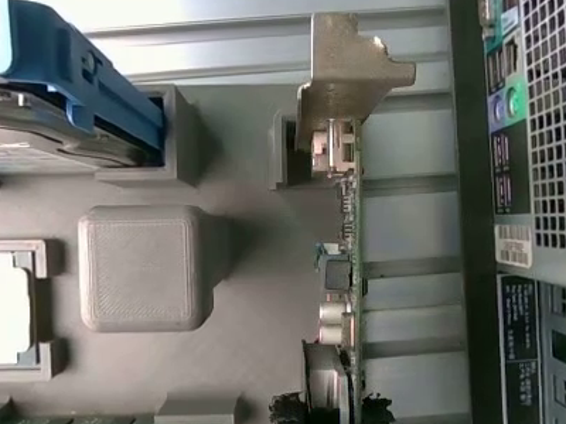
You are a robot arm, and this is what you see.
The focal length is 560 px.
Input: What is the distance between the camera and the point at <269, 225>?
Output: about 10.5 in
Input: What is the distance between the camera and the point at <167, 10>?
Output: about 10.8 in
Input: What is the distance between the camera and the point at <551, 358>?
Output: about 9.6 in
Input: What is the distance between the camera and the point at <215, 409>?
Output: about 9.8 in
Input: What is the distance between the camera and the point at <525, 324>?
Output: about 10.0 in
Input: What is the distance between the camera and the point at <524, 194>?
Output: about 8.8 in
